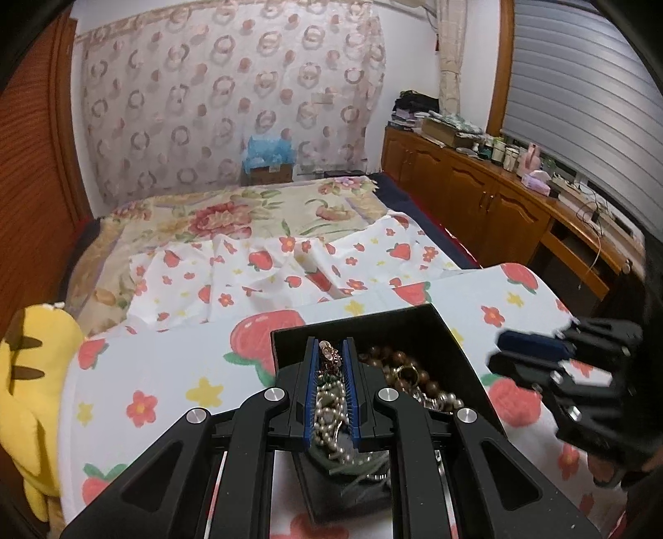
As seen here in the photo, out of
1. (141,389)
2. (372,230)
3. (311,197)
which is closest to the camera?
(141,389)

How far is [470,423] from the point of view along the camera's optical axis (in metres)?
0.060

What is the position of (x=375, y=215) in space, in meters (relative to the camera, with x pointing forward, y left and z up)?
(1.025, -0.184, 0.277)

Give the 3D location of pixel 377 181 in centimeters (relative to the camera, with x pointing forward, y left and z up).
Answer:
(130.7, -25.2, 55.1)

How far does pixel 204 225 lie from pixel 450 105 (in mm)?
1914

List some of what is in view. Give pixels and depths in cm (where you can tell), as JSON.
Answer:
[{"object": "bed", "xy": [257, 216], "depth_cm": 96.2}, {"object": "yellow plush toy", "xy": [33, 373]}, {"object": "wooden cabinet", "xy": [497, 199], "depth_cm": 112.3}, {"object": "black open box", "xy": [419, 319], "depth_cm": 19.7}]

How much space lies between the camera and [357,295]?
276mm

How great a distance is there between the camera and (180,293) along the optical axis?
595 mm

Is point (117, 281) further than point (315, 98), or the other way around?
point (315, 98)

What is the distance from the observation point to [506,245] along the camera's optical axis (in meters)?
1.145

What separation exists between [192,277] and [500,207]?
4.755 feet

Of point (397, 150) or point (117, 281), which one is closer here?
point (117, 281)

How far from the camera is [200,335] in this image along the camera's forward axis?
8.71 inches

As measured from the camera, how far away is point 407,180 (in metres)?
1.826

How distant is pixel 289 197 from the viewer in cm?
108.9

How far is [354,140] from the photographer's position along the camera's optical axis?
71.60 inches

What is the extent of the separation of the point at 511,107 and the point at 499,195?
0.852 m

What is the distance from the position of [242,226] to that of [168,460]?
0.938m
